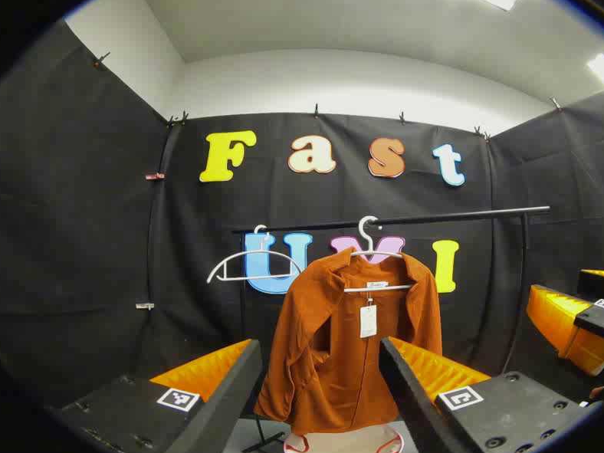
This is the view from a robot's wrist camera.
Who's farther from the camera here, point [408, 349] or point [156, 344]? Point [156, 344]
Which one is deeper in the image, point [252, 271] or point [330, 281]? Point [252, 271]
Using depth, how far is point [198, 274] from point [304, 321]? ~80.6 centimetres
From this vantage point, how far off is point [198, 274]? ~110.1 centimetres
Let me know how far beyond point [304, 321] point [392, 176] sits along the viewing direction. ~67.5 centimetres
